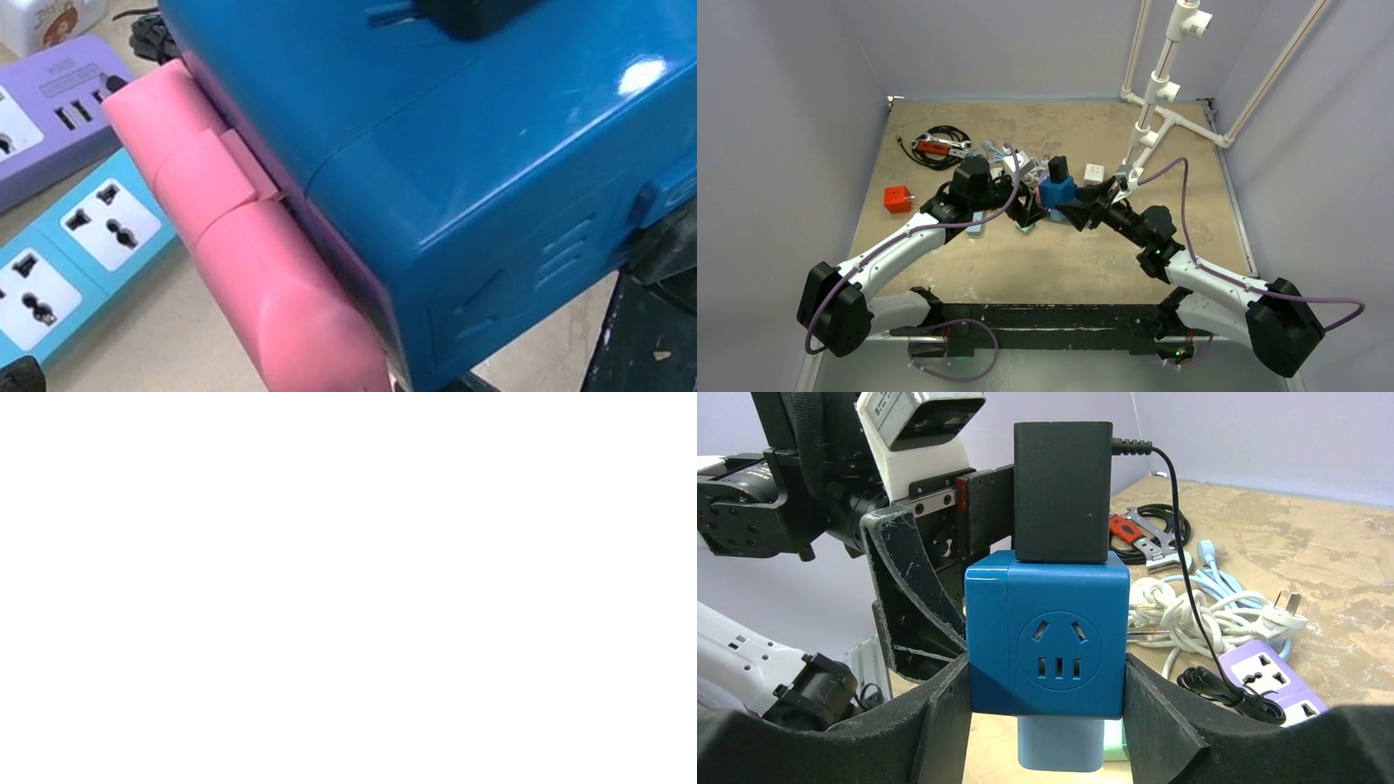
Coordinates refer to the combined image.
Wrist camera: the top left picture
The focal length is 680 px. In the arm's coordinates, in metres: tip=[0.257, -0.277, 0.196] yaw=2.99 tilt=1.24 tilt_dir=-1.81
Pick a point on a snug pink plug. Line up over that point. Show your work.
Snug pink plug: at (251, 261)
Where the gripper would land: (231, 362)
Error right in the picture ≈ -0.009 m (measured parallel to the ground, though from here the point appears right of the landing spot)
Error up in the picture ≈ -0.001 m
Picture right, in the arm's axes = (cos(yaw), sin(yaw)) = (cos(2.99), sin(2.99)) = (-0.989, 0.151)
Picture up, in the arm's axes = (-sin(yaw), cos(yaw)) = (-0.151, -0.989)
Move = error right × picture right + error up × picture up = -0.009 × (-0.989, 0.151) + (-0.001) × (-0.151, -0.989) = (0.009, 0.000) m
Target = tip + move = (0.257, -0.277) + (0.009, 0.000) = (0.266, -0.277) m
Length of the move = √(0.009² + 0.000²) = 0.009 m
Lined up before moving (within 0.02 m)? 0.009 < 0.02, so yes
